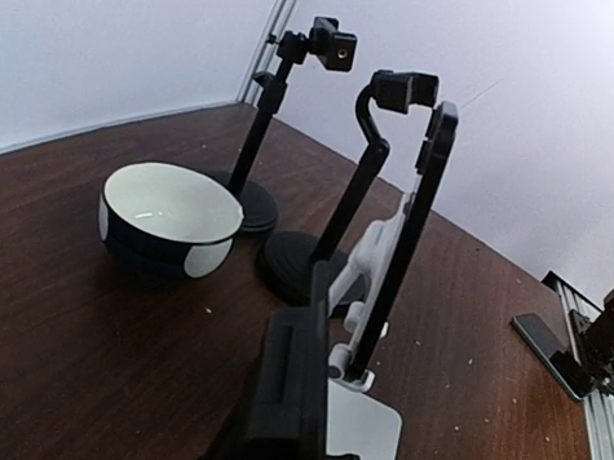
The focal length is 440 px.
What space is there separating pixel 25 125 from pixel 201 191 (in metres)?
0.260

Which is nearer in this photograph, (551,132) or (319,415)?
(319,415)

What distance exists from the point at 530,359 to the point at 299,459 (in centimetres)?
50.2

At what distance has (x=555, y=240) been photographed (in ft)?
2.415

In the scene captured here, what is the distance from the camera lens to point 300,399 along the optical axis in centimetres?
7.7

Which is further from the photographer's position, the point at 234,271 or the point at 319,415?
the point at 234,271

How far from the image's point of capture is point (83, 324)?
266mm

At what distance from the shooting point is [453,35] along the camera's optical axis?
701mm

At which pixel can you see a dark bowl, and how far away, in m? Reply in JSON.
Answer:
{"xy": [168, 219], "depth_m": 0.370}

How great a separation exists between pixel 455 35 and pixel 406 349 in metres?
0.583

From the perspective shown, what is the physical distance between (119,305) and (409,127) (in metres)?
0.643

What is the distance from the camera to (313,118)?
2.815ft

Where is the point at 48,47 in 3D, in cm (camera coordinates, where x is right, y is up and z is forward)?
(-28.5, 20.8, 39.8)

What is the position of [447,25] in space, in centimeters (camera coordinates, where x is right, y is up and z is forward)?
(25.1, 37.1, 69.9)

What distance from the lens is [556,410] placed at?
403 millimetres

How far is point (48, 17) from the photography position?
14.81 inches

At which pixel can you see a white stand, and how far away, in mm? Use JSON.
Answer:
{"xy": [379, 420], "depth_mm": 296}

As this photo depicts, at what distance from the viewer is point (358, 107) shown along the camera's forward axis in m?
0.348

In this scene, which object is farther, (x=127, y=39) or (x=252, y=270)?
(x=127, y=39)
